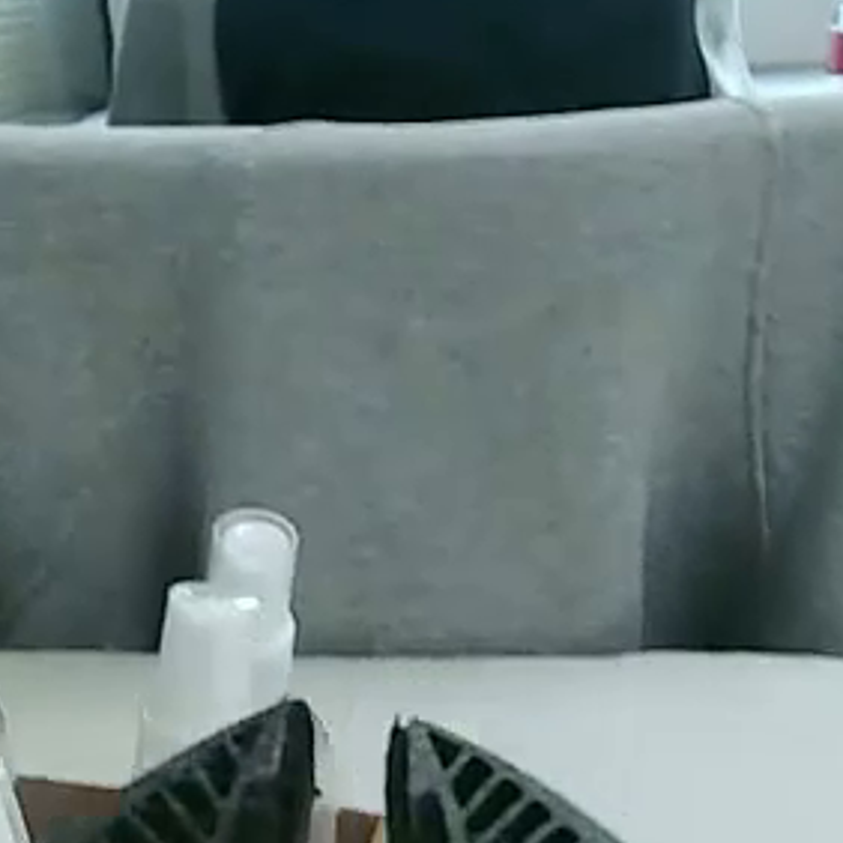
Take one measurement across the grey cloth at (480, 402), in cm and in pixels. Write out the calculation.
Real size ≈ 19.6 cm
Opposite edges: (468, 123), (492, 649)
Size in the image = √((492 - 468)² + (649 - 123)²) = 527 px
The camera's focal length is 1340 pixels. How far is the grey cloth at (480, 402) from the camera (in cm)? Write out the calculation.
Distance = focal length · real size / size in the image = 1340 · 19.6 / 527 = 49.8 cm
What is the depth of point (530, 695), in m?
0.51
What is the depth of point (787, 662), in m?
0.53
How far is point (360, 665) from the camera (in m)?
0.54
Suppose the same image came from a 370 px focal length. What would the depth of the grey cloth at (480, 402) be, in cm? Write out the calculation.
Distance = focal length · real size / size in the image = 370 · 19.6 / 527 = 13.8 cm
